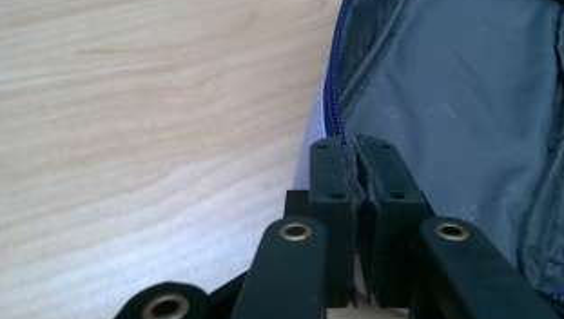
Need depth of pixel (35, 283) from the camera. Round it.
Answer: Depth: 6 inches.
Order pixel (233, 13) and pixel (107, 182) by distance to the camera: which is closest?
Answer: pixel (107, 182)
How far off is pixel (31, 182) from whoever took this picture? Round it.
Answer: It's about 7 inches away.
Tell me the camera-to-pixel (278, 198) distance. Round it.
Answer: I'd say 6 inches.
